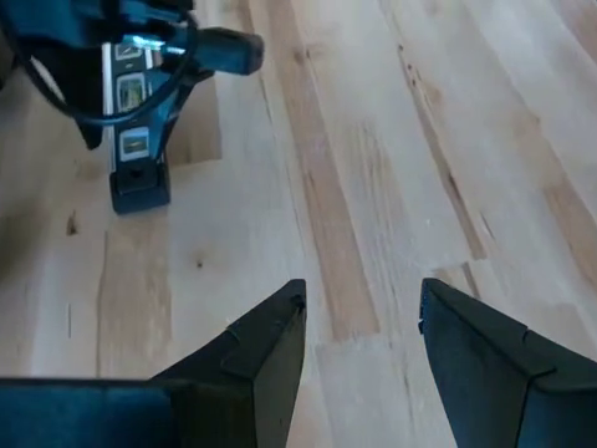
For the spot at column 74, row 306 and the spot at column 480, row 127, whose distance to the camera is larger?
The spot at column 480, row 127
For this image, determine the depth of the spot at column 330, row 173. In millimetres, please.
315 millimeters
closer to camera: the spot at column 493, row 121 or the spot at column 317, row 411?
The spot at column 317, row 411
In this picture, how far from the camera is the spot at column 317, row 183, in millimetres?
312 millimeters
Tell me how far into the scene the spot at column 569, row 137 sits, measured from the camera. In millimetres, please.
316 millimeters
